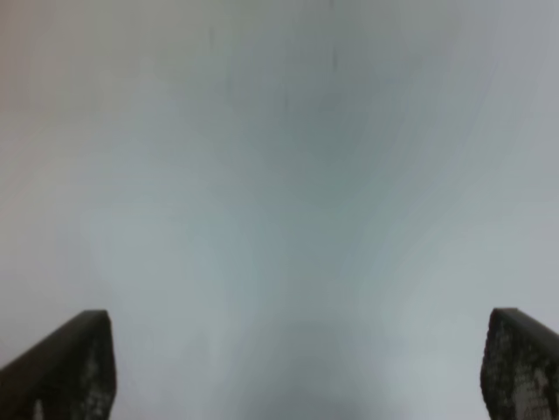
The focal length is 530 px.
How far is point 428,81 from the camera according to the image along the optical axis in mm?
329

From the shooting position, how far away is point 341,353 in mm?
357

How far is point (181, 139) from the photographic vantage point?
0.340m

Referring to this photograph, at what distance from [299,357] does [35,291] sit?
7.12 inches

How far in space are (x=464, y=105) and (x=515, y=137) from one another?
38 millimetres

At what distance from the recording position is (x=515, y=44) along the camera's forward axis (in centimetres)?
32.4

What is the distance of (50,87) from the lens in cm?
33.7

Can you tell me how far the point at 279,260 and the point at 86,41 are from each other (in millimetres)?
182

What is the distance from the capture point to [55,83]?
1.105 ft

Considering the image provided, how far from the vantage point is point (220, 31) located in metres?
0.328

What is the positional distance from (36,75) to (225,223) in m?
0.150

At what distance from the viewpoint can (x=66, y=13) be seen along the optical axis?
33.0 centimetres

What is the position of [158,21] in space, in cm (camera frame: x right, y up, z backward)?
(-7.5, 11.6, -33.0)

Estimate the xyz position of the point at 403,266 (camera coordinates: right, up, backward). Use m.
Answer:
(0.079, -0.036, -0.347)

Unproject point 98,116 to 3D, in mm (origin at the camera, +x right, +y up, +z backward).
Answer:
(-116, 59, -339)

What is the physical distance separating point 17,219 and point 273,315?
17.9cm

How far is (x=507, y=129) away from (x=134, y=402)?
0.988 feet

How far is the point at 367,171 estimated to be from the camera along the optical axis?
0.339 meters
